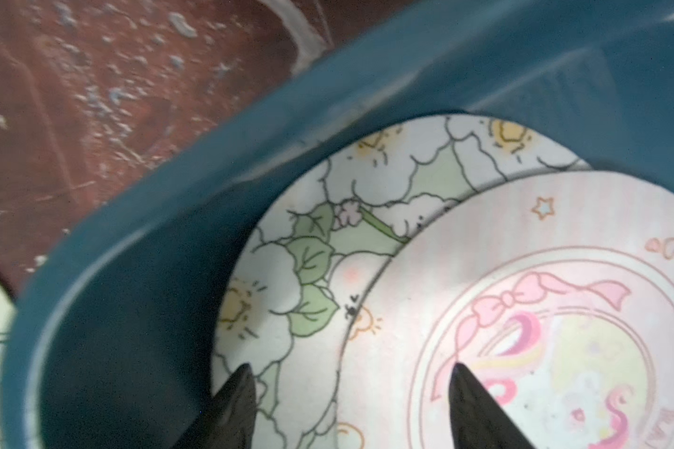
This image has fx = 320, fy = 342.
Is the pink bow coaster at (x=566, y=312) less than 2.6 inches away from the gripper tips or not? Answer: no
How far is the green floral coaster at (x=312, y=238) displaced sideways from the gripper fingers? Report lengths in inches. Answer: Around 0.6 inches to the left.
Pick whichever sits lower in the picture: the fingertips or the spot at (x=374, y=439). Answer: In the picture, the spot at (x=374, y=439) appears lower than the fingertips.
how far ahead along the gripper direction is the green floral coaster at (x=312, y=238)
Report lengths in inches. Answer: Still 1.4 inches.
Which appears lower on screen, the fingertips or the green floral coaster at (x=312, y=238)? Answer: In the photo, the fingertips appear lower than the green floral coaster at (x=312, y=238).
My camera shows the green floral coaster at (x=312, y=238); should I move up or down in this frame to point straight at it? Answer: Looks like up.
